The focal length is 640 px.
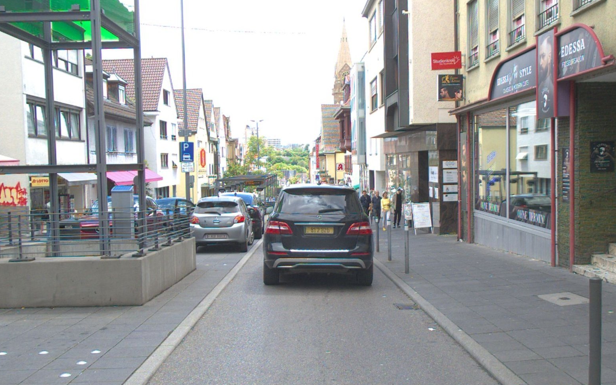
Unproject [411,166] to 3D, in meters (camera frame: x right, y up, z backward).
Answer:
(4.45, 1.06, -27.39)

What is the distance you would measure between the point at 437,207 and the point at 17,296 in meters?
17.0

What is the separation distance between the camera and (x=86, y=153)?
1445 inches

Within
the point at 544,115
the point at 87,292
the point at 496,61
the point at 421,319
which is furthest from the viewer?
the point at 496,61

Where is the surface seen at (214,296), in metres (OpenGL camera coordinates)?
(-1.42, -1.50, -9.73)

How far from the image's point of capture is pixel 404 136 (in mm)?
28803

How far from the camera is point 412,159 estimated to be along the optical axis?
89.7 ft

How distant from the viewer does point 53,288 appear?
881 centimetres

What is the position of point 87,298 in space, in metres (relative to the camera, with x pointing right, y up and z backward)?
(-3.03, -1.39, -8.80)

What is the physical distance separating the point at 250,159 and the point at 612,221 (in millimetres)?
48593

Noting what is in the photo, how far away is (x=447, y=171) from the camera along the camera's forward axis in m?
22.0

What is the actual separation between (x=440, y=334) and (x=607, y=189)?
5395mm

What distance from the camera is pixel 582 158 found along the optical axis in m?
10.9

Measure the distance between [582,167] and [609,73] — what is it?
1740 mm

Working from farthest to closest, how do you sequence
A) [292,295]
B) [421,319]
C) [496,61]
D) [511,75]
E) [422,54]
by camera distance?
[422,54] → [496,61] → [511,75] → [292,295] → [421,319]

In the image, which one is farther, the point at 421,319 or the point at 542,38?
the point at 542,38

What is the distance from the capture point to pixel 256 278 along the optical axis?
12.2 meters

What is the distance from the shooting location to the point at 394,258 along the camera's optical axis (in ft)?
50.4

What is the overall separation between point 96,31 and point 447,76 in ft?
35.8

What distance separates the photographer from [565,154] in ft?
38.1

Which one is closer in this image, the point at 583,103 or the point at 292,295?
the point at 292,295

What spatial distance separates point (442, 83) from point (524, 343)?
485 inches

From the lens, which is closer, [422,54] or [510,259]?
[510,259]
